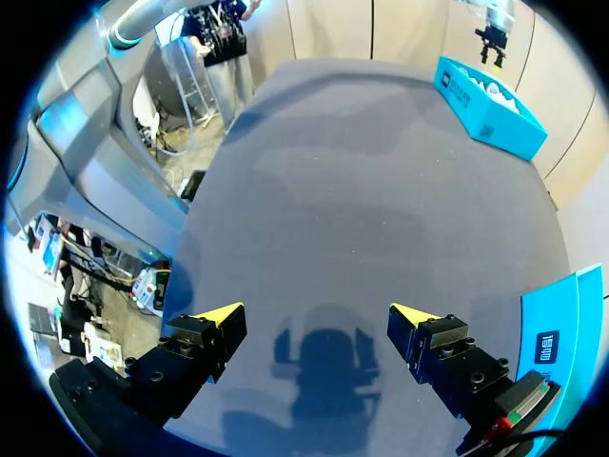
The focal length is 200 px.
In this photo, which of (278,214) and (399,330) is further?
(278,214)

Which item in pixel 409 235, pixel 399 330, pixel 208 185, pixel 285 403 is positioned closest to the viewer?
pixel 399 330

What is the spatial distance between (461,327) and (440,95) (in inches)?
30.00

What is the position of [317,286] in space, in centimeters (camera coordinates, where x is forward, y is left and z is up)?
(26.3, 0.0, -6.9)

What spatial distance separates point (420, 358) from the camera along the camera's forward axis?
65 mm

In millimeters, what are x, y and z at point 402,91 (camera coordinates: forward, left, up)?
(474, -271, 452)

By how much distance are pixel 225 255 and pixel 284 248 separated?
0.316 ft

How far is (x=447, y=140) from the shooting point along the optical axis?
369 mm

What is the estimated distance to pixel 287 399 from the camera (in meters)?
0.198

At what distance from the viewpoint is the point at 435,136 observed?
374 mm

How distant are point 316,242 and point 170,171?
204.7 cm

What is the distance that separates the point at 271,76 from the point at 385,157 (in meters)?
0.605

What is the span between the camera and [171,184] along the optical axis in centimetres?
146.8

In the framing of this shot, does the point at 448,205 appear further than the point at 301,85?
No

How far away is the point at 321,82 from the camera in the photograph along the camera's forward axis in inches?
20.38

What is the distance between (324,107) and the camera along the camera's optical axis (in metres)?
0.441

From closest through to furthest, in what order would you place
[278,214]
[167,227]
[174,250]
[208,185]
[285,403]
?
[285,403], [278,214], [208,185], [167,227], [174,250]

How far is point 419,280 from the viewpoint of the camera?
9.92 inches

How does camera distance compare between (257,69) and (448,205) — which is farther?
(257,69)

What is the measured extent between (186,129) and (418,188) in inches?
106.67

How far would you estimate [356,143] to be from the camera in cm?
37.0

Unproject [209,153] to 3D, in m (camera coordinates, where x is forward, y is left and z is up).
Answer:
(1.555, 0.997, 0.746)

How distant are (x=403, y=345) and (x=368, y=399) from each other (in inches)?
7.71
